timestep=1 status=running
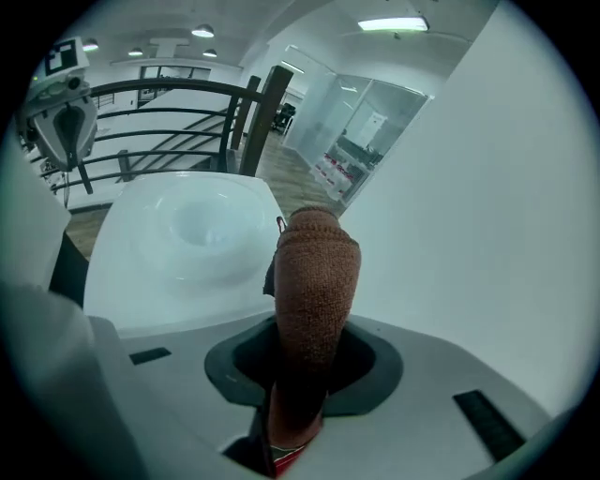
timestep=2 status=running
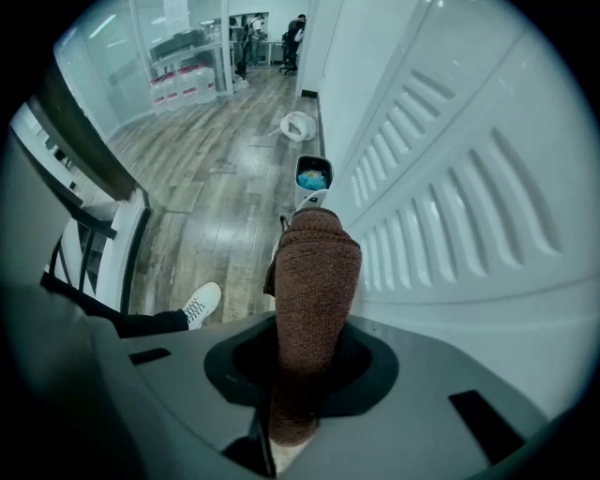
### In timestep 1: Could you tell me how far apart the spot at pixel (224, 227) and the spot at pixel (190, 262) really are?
Roughly 2.4 inches.

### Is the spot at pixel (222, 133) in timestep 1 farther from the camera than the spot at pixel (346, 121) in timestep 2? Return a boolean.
True

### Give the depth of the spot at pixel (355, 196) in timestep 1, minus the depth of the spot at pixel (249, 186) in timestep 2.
64.7 inches.

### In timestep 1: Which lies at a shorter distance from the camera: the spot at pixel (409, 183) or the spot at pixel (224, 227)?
The spot at pixel (224, 227).

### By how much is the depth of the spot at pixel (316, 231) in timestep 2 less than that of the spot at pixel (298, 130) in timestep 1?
122.3 inches.

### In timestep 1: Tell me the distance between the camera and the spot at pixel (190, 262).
Roughly 5.0 inches.

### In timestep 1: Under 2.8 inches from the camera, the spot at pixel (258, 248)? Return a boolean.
False

